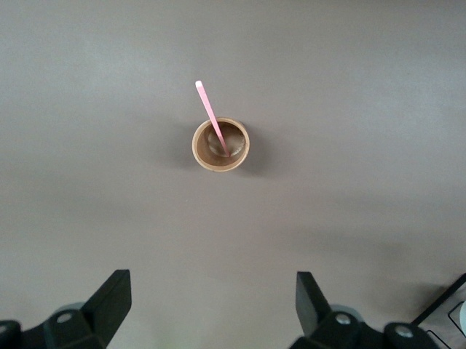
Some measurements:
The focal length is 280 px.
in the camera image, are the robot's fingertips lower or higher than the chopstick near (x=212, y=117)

Lower.

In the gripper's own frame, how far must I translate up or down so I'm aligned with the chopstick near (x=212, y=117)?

11.3 centimetres up.

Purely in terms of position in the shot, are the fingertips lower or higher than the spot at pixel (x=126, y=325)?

Higher.

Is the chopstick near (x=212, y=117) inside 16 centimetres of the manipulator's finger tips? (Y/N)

N.

